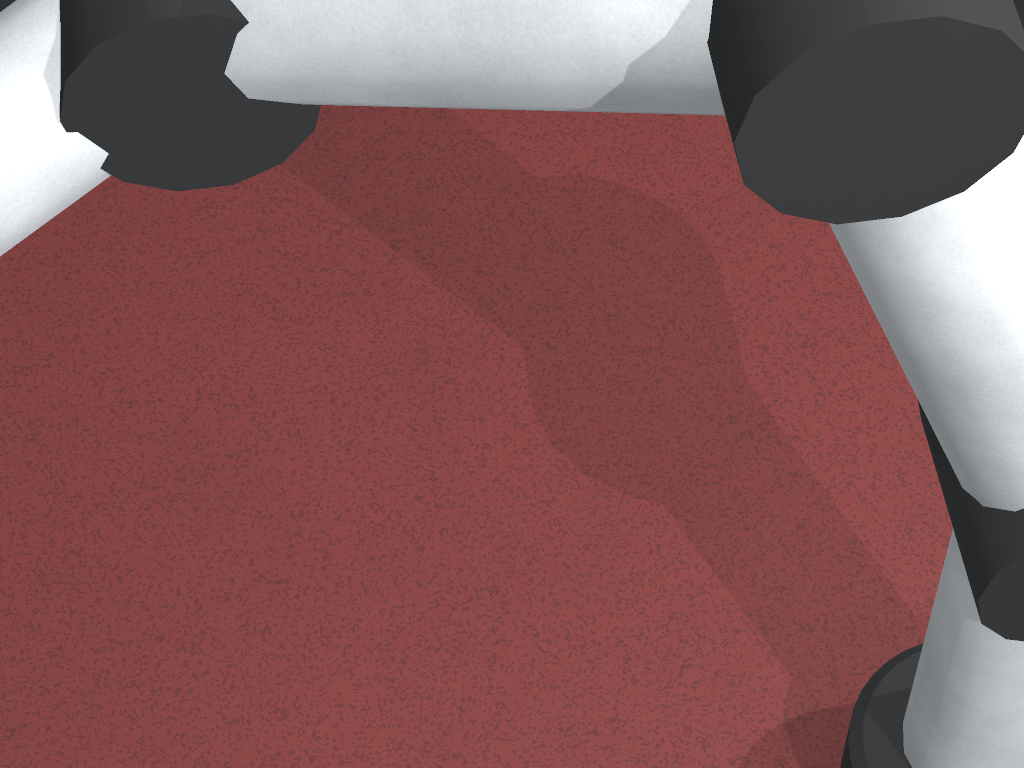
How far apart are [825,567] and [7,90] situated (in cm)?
38.3

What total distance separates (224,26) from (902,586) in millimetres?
385

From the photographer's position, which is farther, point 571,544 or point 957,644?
point 571,544

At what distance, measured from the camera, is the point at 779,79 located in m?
0.462

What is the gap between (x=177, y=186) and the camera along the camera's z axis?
58.7 cm

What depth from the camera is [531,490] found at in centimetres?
87.2

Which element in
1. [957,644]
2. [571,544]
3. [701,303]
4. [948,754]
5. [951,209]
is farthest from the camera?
[701,303]

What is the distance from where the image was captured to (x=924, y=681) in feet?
2.418

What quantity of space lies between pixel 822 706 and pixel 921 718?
3.02 inches

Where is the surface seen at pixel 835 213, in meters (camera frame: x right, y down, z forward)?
(0.063, -0.033, 0.498)

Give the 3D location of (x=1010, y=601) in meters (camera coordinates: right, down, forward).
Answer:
(0.125, 0.054, 0.640)

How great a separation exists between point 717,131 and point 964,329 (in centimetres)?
41.6

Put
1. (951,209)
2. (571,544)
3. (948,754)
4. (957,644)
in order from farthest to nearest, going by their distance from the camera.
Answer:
(571,544), (948,754), (957,644), (951,209)

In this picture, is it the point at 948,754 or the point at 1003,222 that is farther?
the point at 948,754

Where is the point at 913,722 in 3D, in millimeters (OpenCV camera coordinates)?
(119, 100, 758)

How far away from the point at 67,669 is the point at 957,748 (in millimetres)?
289

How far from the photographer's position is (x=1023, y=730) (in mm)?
725

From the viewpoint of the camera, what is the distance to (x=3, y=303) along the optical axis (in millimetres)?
918

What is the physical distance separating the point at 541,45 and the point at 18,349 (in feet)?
1.441

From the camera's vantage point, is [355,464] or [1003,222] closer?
[1003,222]

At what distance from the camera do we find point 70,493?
872 mm

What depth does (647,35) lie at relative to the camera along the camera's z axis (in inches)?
19.52

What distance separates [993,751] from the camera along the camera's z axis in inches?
28.92
